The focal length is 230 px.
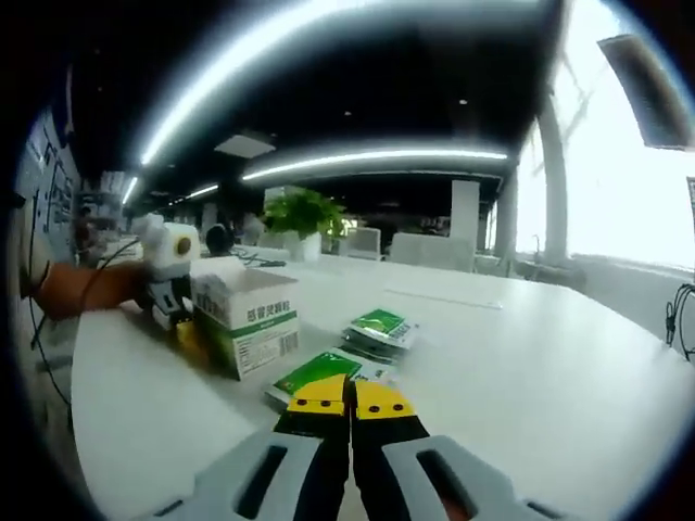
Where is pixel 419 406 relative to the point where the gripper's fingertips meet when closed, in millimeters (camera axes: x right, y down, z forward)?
(34, 49, 18)

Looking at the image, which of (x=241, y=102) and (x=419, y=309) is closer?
(x=419, y=309)

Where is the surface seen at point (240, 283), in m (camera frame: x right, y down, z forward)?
(-0.131, 0.018, 0.230)

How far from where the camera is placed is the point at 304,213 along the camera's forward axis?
0.893 meters

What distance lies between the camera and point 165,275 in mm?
202

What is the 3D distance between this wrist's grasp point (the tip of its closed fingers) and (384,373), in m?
0.056

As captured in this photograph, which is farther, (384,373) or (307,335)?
(307,335)

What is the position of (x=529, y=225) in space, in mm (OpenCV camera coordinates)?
(2374, -586, 2534)

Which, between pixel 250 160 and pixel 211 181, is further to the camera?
pixel 211 181

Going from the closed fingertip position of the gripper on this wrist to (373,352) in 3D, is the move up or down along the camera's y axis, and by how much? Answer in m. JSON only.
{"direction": "down", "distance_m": 0.027}

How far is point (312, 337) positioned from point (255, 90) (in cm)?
312.5

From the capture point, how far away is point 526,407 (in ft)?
0.402

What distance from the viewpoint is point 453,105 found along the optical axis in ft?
7.281

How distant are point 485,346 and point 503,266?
264.3 cm

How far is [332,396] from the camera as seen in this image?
0.277 ft

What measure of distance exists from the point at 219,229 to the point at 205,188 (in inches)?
202.12

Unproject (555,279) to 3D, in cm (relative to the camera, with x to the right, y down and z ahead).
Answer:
(131.1, 8.3, 112.2)

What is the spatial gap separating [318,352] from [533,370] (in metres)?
0.233

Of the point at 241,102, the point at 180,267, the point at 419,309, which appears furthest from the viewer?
the point at 241,102

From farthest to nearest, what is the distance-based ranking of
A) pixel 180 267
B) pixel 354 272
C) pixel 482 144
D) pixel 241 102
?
pixel 482 144
pixel 241 102
pixel 354 272
pixel 180 267

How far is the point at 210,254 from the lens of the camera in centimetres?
56.5

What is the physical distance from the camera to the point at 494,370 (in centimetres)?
18.7

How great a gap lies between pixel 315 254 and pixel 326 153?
3.433 metres

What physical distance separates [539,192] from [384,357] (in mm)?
3247

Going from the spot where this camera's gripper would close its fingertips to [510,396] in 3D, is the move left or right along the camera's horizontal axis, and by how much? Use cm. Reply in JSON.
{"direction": "right", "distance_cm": 11.8}

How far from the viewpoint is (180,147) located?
2.806 metres

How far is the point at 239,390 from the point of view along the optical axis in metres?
0.141
